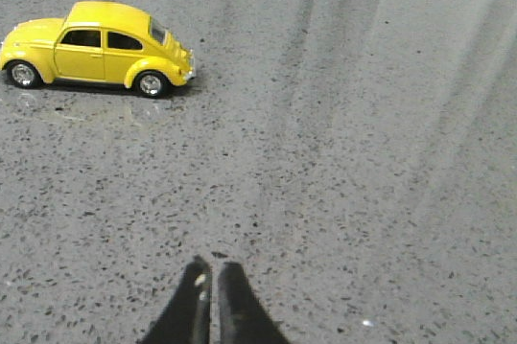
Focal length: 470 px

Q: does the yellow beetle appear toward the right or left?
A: Left
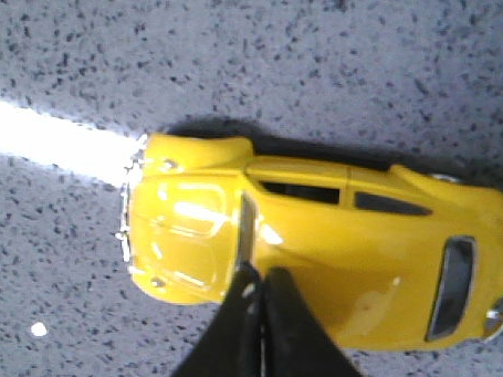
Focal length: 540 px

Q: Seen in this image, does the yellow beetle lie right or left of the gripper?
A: Right
